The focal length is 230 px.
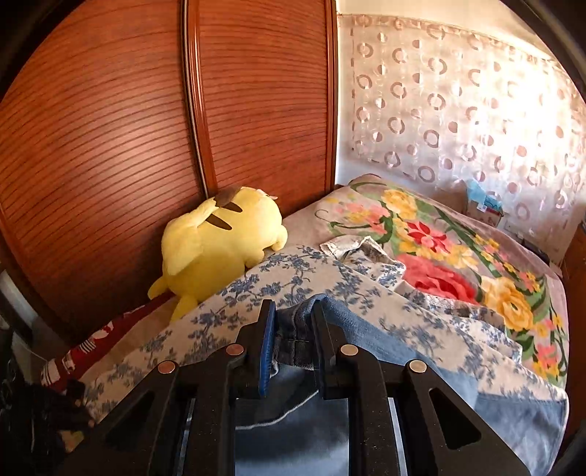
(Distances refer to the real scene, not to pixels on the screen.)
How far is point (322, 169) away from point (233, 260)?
2.401ft

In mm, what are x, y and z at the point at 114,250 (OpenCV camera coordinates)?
(-498, -2, 518)

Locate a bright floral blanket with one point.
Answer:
(440, 256)

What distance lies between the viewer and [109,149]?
0.395m

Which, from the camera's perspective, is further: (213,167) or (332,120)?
(332,120)

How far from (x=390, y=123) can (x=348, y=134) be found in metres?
0.377

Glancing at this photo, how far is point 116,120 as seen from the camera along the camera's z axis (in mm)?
372

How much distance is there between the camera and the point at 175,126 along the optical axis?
0.509 meters

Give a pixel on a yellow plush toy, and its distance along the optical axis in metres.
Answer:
(220, 234), 0.575 metres

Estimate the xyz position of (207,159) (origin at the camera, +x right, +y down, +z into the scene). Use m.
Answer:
(-0.255, -0.274, 0.629)

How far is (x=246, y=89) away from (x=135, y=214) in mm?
504

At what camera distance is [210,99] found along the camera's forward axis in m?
0.530

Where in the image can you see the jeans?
[297, 330]

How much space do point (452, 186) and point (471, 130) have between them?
1.489ft

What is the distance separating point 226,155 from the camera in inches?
26.50

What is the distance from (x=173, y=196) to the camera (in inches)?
24.12

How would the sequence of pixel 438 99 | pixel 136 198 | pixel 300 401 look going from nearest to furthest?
pixel 300 401, pixel 136 198, pixel 438 99

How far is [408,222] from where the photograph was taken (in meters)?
0.745

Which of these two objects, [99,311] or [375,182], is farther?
[375,182]

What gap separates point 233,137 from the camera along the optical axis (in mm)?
661
